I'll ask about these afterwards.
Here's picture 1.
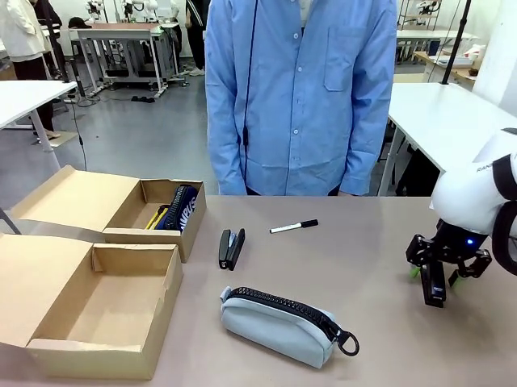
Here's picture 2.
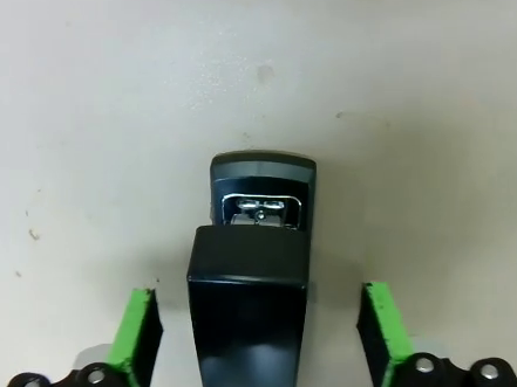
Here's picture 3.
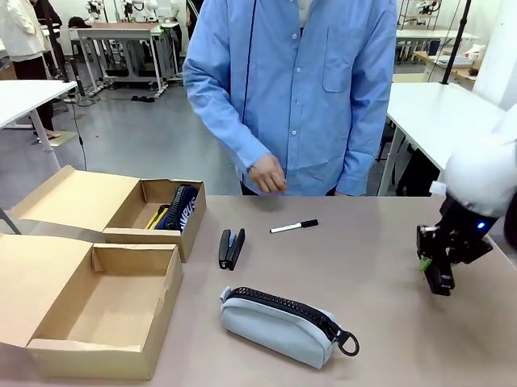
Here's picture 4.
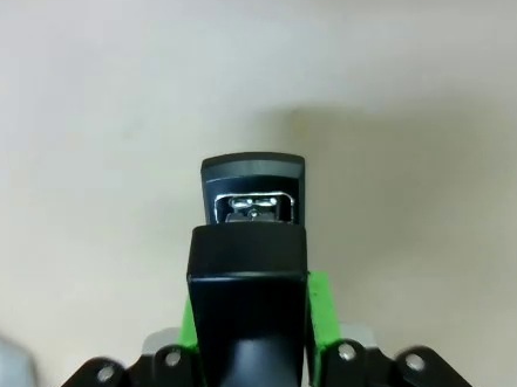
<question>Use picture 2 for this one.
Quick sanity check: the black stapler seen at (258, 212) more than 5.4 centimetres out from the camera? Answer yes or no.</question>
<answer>yes</answer>
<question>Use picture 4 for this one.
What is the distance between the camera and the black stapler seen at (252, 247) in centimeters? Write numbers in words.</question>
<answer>eleven centimetres</answer>
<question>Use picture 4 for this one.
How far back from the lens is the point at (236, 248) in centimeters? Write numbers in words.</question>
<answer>eleven centimetres</answer>
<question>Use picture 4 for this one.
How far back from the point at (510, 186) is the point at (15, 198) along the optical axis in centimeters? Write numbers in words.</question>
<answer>five centimetres</answer>
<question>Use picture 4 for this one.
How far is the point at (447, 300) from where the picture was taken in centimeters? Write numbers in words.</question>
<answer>twenty-two centimetres</answer>
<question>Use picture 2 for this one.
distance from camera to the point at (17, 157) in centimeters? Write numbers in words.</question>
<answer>fourteen centimetres</answer>
